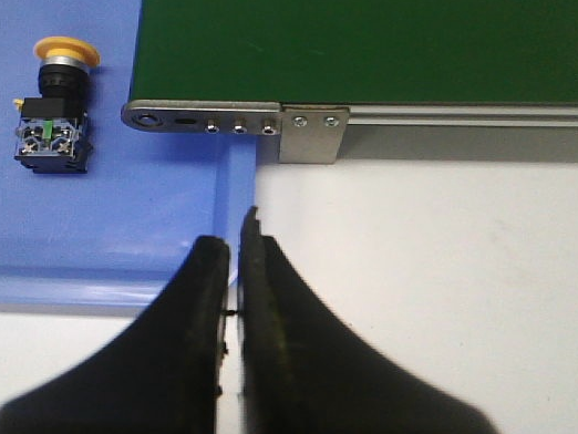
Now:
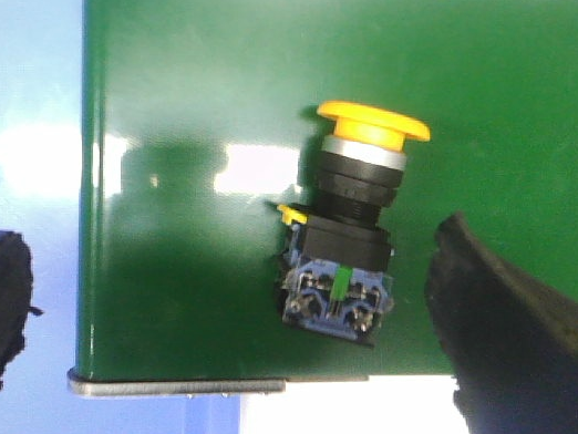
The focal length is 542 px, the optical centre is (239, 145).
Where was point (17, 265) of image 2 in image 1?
on the gripper
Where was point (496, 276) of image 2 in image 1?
on the gripper
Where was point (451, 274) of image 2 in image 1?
on the gripper
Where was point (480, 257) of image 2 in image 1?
on the gripper
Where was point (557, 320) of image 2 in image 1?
on the gripper
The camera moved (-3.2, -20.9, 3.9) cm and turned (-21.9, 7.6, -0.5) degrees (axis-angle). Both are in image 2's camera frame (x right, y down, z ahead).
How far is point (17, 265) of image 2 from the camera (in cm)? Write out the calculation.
Same point in image 1: it moves with the camera, so can't triangulate
Depth by eye ≈ 9.4 cm
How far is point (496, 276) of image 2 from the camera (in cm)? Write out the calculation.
Same point in image 1: it moves with the camera, so can't triangulate
Depth by eye ≈ 8.3 cm
